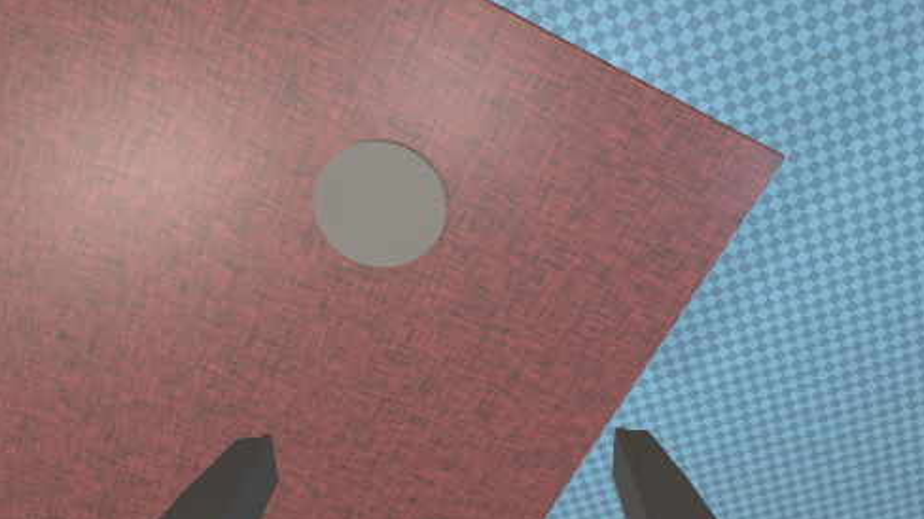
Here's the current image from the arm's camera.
The gripper's remaining advance to be level with the coaster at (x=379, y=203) is 27.8 cm.
The along-axis distance from the fingertips to the point at (x=372, y=222) works out to 27.8 cm.
Distance from the claw tips to the point at (x=186, y=410) is estimated at 43.0 cm.
Distance from the claw tips to the point at (x=248, y=292) is estimated at 34.8 cm.
